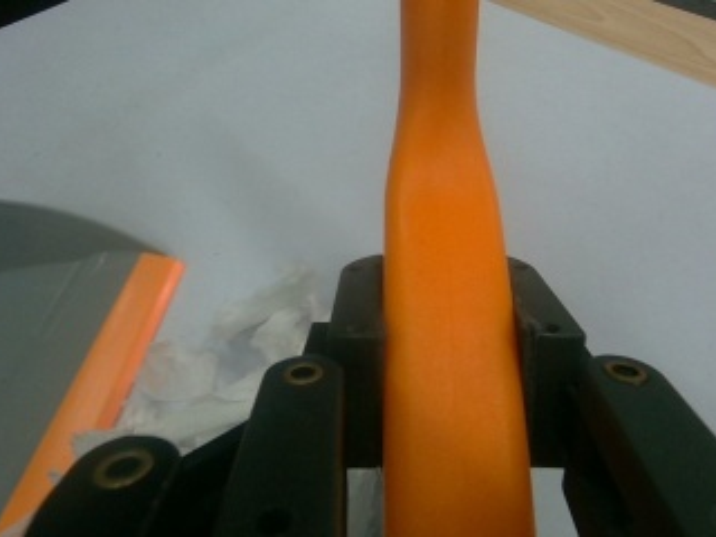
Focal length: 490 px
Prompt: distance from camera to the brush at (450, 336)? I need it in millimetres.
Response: 80 mm

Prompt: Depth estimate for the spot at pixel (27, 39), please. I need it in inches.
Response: 12.7 in

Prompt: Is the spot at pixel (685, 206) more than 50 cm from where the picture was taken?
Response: No

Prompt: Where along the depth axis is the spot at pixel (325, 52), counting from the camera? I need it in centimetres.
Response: 27.7 cm

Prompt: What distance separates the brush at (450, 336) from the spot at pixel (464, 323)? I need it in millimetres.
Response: 3 mm

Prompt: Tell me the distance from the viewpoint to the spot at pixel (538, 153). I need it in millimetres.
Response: 214 mm

